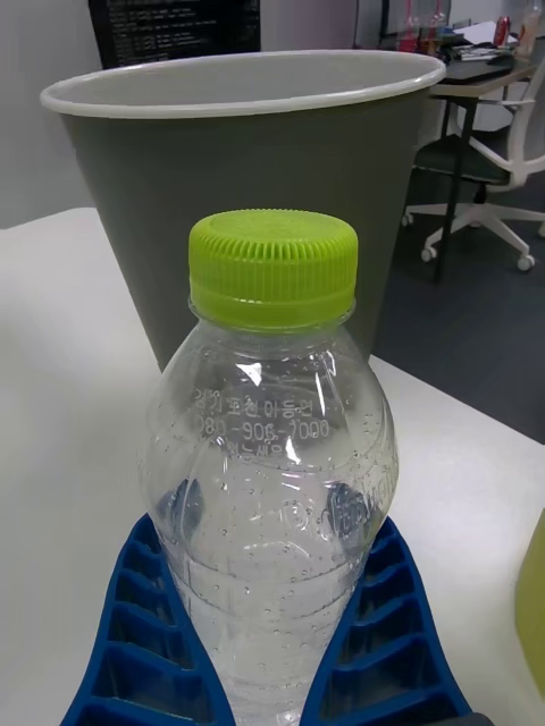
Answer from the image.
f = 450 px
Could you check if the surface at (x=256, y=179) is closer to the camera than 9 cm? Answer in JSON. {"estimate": false}
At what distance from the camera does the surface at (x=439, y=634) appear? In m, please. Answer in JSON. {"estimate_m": 0.229}
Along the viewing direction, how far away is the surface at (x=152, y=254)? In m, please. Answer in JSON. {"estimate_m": 0.221}
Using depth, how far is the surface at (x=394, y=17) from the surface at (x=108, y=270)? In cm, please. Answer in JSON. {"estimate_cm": 213.0}
